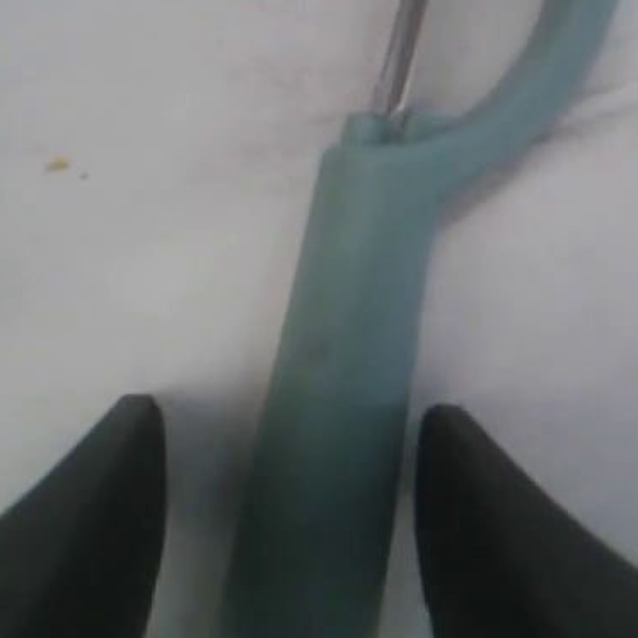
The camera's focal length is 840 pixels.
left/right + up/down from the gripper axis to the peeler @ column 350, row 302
7 mm right, then 25 mm up
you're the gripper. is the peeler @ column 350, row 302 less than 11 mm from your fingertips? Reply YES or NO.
NO
